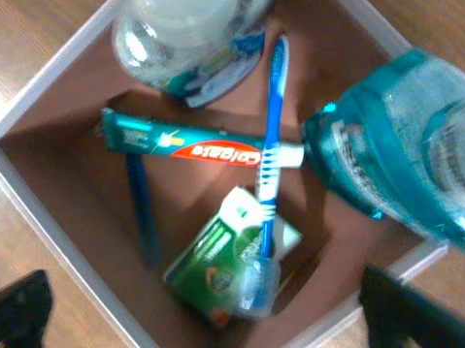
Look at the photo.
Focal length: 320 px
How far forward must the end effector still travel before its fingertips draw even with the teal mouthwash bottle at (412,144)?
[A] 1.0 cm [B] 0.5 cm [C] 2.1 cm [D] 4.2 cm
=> C
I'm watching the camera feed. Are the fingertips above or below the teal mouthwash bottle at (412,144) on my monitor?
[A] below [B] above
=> A
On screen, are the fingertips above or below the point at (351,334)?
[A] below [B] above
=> B
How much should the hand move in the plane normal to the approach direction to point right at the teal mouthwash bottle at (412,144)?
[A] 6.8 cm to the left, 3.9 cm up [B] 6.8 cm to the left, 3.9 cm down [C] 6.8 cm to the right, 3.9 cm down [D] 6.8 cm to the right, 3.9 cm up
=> D
